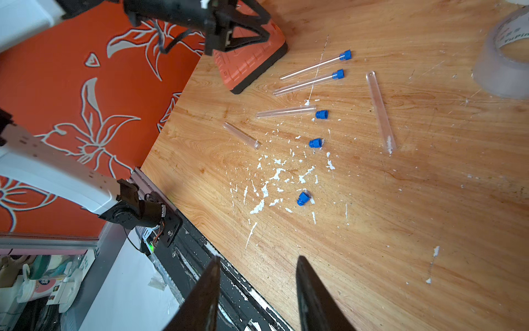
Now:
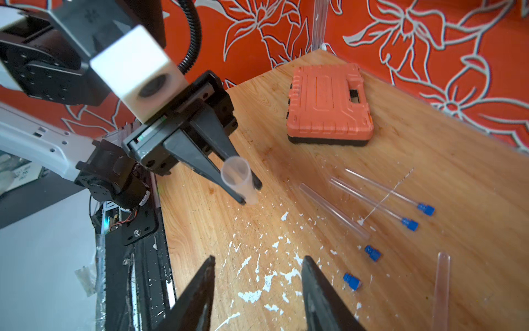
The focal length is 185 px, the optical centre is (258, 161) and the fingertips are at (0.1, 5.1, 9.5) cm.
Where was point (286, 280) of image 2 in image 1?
[276, 179]
